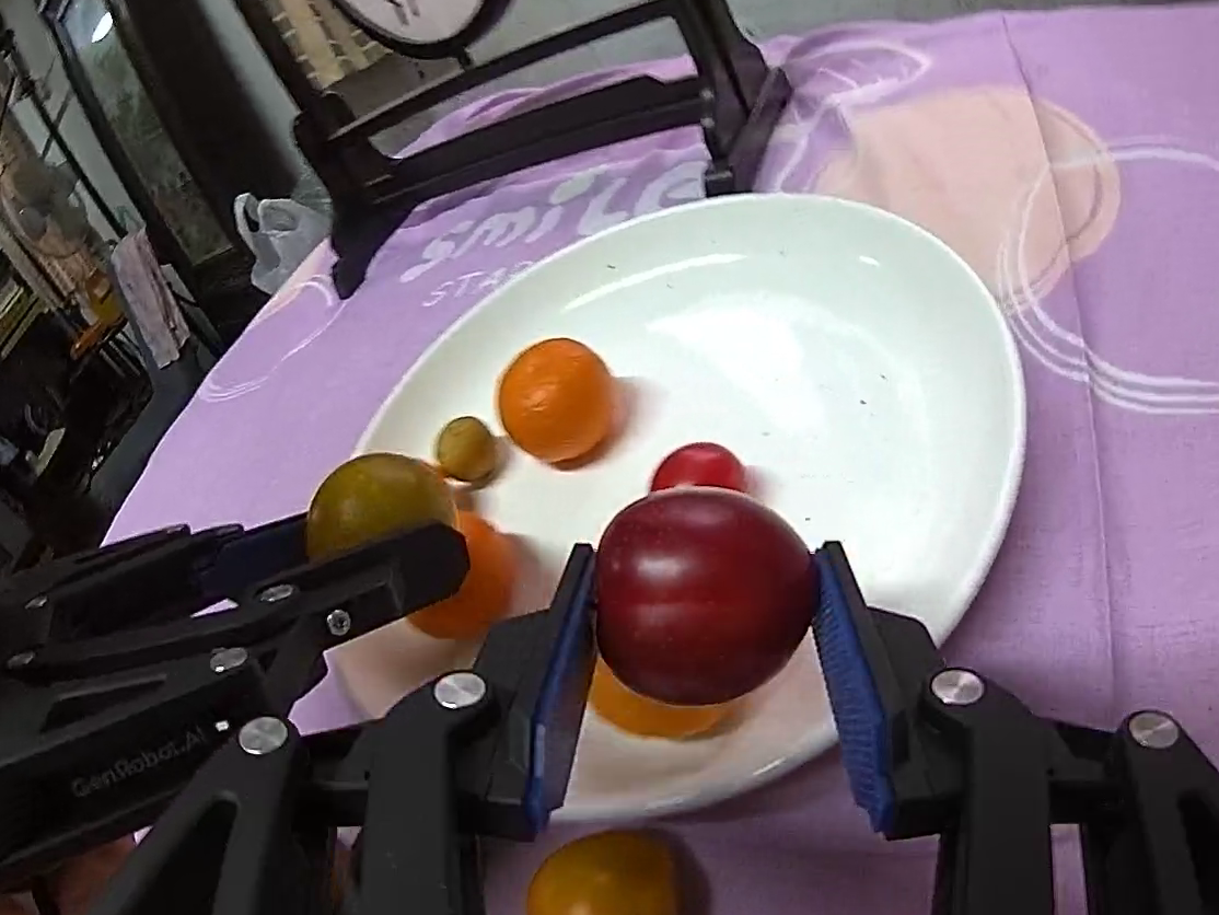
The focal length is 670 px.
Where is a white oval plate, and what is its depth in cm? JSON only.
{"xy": [817, 336], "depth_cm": 25.0}
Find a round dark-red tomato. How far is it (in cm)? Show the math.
Position in the image: (703, 574)
Opposite edges: (596, 596), (816, 596)
Size in the image = 816 - 596 = 220 px
Physical size ≈ 3.6 cm
Distance from the camera = focal length · physical size / size in the image = 670 · 3.6 / 220 = 11.0 cm
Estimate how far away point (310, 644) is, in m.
0.103
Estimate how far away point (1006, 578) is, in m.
0.166
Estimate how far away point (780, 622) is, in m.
0.103
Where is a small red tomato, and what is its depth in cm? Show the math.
Position in the image: (703, 464)
Opposite edges: (658, 466), (743, 466)
Size in the image = 743 - 658 = 85 px
Physical size ≈ 2.5 cm
Distance from the camera = focal length · physical size / size in the image = 670 · 2.5 / 85 = 19.7 cm
